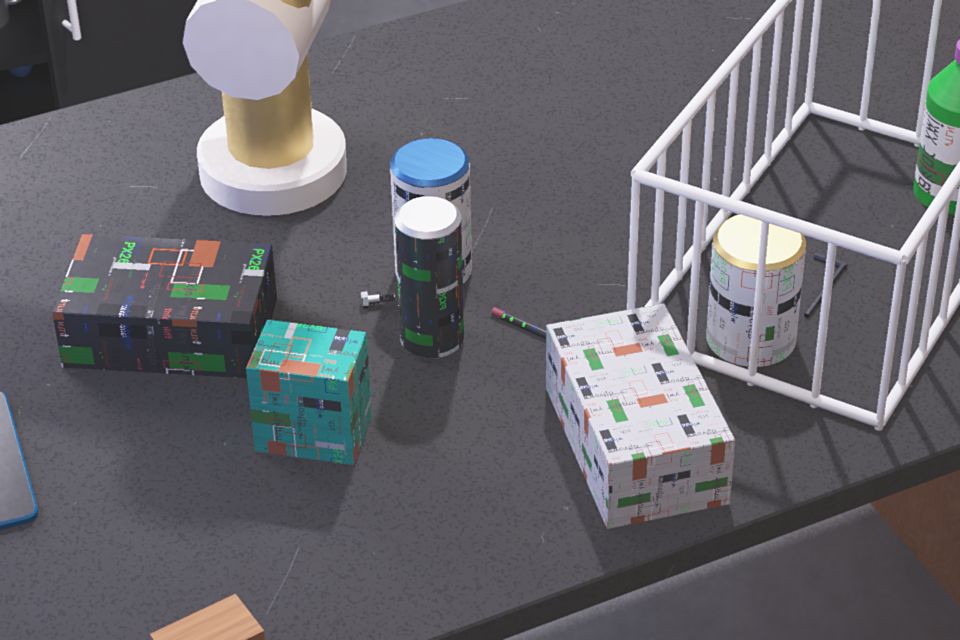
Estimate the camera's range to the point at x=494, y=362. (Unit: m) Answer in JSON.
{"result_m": 1.82}
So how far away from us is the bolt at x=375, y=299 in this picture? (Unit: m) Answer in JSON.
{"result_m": 1.87}
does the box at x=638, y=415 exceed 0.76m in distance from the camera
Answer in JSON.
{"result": true}
